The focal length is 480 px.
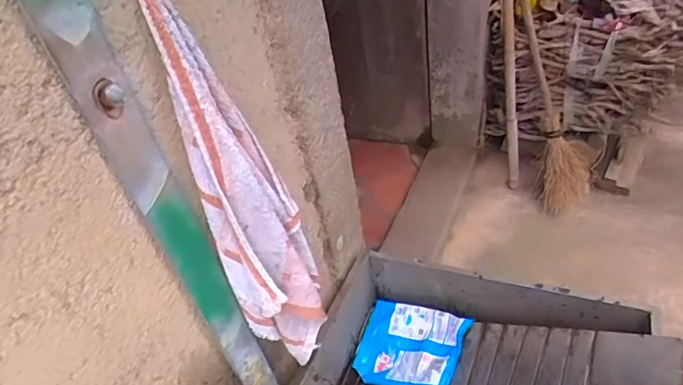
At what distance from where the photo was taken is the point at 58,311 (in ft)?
1.418

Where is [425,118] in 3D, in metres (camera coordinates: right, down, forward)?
(0.412, -0.359, 2.288)

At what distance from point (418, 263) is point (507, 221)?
1.237 metres

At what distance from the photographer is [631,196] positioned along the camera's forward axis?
2.082 meters

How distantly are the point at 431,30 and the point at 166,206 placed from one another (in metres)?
1.717

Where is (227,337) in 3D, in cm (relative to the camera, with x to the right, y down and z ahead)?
(-14.6, 18.8, 64.6)

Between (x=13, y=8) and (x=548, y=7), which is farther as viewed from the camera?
(x=548, y=7)

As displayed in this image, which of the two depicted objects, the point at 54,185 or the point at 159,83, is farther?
the point at 159,83

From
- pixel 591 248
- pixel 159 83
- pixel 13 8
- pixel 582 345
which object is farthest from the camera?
pixel 591 248

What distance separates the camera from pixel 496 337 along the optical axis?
0.870m

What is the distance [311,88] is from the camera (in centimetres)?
72.6

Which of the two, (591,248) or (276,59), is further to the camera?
(591,248)

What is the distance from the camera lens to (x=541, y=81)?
2022 millimetres

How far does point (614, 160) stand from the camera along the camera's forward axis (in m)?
2.182

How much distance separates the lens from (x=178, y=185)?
53.0cm

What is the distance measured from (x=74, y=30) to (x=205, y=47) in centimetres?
15.7

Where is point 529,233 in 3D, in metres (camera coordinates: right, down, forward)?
(0.809, 0.175, 1.985)

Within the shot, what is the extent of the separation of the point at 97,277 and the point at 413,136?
2.044 m

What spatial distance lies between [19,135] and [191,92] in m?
0.148

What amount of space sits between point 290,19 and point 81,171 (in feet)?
1.117

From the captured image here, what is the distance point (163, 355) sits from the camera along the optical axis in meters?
0.556

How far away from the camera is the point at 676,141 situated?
2360 mm

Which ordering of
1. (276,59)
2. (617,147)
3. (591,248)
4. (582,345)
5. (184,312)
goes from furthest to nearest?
1. (617,147)
2. (591,248)
3. (582,345)
4. (276,59)
5. (184,312)
